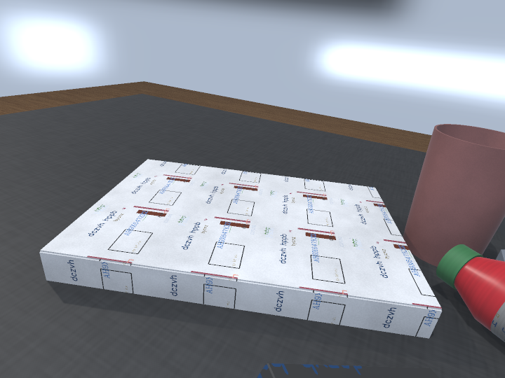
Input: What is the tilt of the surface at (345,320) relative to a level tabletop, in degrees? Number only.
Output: 90
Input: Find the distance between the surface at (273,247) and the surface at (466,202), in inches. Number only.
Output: 5.7
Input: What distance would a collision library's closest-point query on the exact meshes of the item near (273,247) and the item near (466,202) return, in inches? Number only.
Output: 0.6
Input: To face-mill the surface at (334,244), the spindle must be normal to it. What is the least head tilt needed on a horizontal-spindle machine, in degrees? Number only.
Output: 90
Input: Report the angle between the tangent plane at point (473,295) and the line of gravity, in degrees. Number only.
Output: 2
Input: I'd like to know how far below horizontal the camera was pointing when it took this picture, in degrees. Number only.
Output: 26
